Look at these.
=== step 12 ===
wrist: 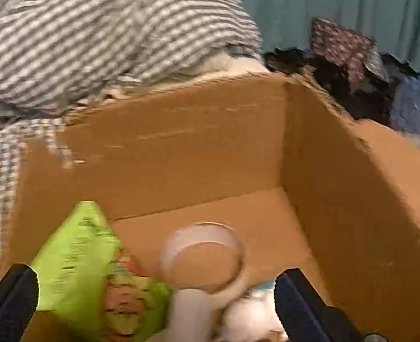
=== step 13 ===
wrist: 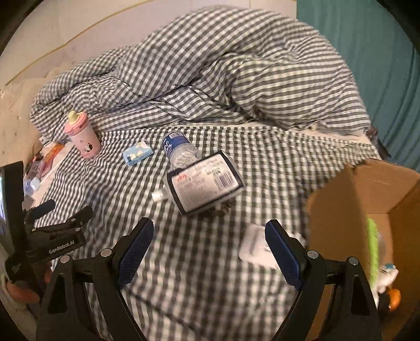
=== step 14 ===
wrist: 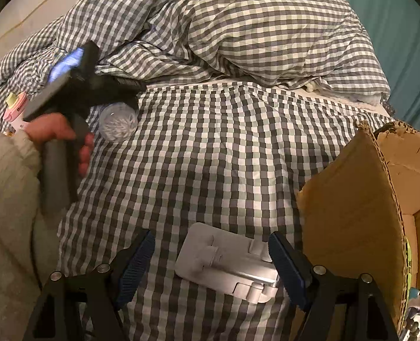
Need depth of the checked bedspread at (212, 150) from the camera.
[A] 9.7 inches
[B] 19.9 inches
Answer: [A] 9.7 inches
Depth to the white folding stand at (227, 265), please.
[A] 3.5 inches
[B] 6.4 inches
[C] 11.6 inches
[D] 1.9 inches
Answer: [B] 6.4 inches
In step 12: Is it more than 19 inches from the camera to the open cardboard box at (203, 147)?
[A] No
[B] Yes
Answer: [A] No
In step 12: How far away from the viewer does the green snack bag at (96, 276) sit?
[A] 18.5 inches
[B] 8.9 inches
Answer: [B] 8.9 inches
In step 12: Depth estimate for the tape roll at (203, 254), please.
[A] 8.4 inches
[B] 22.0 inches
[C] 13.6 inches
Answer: [C] 13.6 inches
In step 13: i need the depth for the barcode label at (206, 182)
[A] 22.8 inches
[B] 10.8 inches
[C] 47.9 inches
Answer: [B] 10.8 inches
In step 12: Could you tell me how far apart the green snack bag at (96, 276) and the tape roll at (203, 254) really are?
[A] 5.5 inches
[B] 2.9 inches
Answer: [A] 5.5 inches
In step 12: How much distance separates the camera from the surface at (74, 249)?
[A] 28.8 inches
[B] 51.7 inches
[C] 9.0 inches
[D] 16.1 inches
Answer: [C] 9.0 inches
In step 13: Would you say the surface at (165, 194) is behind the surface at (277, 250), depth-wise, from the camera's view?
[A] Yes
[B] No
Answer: [A] Yes
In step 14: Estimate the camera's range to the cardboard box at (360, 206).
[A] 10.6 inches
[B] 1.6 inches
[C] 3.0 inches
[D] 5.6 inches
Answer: [C] 3.0 inches
